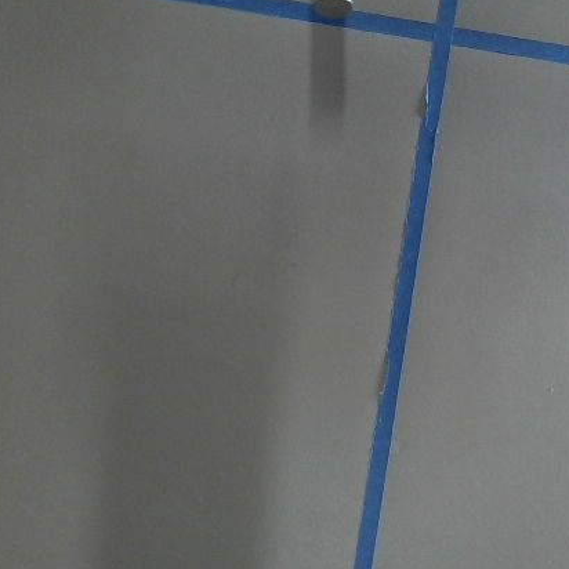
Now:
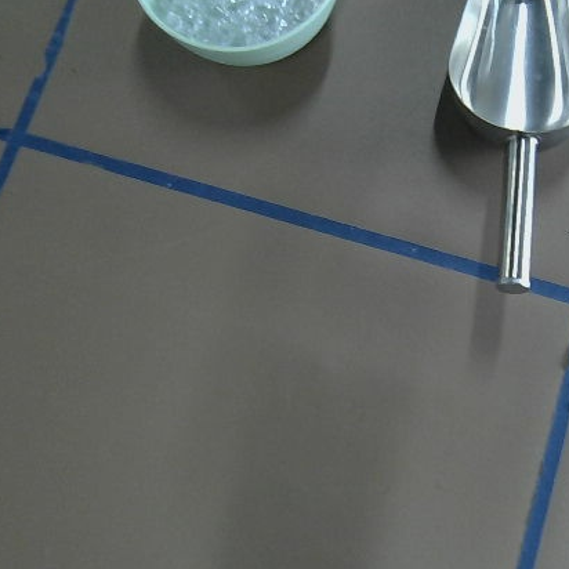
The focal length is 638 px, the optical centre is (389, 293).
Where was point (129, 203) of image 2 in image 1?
out of view
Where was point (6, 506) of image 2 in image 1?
out of view
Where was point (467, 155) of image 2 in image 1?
out of view
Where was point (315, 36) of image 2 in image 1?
out of view
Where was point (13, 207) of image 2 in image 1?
out of view
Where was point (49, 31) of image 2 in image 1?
out of view
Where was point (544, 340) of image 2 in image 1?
[395, 86]
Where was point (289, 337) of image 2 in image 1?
[97, 121]
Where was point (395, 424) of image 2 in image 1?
[237, 204]
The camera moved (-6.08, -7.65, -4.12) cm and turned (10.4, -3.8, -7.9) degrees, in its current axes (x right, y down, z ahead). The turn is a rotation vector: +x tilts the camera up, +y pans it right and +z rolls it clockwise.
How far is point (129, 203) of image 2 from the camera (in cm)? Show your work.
In image 1: out of view, so can't triangulate
Depth by eye ≈ 42.7 cm
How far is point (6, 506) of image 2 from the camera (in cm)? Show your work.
In image 1: out of view, so can't triangulate
Depth by eye ≈ 39.3 cm
